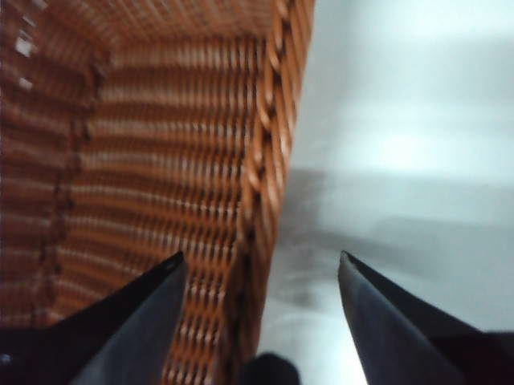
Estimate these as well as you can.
[INFO] gripper translation to the brown wicker basket @ (148, 110): 6.9 cm left, 3.9 cm up and 11.7 cm forward
